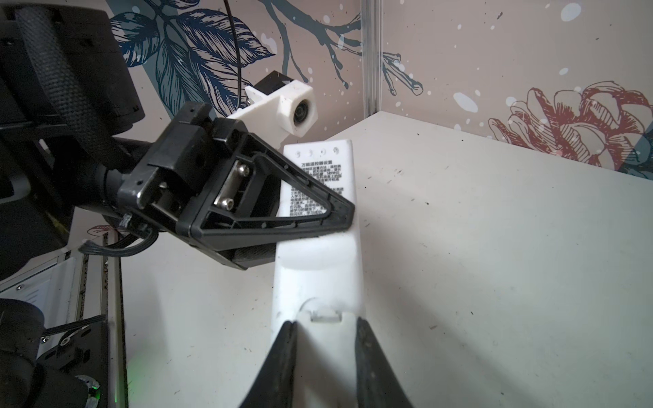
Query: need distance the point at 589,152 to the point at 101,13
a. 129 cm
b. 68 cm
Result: b
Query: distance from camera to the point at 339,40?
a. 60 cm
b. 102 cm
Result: a
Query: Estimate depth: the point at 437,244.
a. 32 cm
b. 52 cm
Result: a
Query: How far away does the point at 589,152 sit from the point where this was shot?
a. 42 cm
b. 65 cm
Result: a
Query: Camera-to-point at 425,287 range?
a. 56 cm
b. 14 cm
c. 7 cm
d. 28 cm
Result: d
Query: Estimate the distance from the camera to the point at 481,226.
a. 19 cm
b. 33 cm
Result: b
